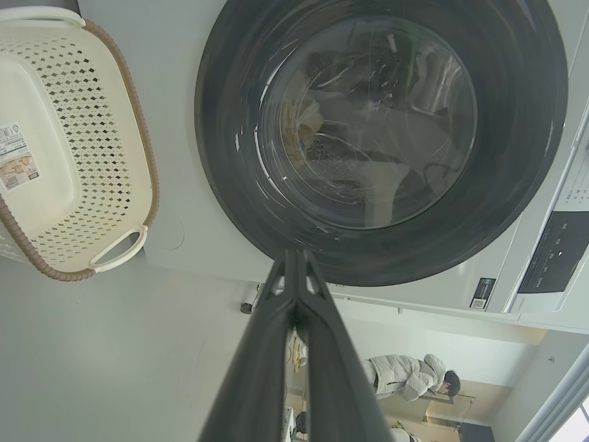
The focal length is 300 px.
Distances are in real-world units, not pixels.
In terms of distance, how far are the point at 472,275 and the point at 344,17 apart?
0.408 metres

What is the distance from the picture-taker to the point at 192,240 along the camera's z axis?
0.552 m

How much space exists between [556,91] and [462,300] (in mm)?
318

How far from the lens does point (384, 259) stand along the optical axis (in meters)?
0.475

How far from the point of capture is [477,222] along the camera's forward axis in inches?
16.26

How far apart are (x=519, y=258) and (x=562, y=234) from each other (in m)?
0.062

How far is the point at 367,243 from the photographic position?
19.00 inches

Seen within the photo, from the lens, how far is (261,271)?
1.822 feet

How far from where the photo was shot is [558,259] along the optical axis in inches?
16.83

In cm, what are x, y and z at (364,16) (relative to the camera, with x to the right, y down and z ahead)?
(8.7, -25.5, 36.4)

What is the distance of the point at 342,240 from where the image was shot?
49.1 cm

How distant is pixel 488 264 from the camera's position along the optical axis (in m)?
0.443

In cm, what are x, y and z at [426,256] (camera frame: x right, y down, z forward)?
(19.7, 5.3, 45.3)

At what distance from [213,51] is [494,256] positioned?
479 millimetres

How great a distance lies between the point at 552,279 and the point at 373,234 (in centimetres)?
27.4

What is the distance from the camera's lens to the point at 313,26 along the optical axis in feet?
1.248

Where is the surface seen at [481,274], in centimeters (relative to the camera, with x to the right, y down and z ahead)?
(28.1, 8.0, 45.3)

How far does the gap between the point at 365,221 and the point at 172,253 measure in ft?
1.200
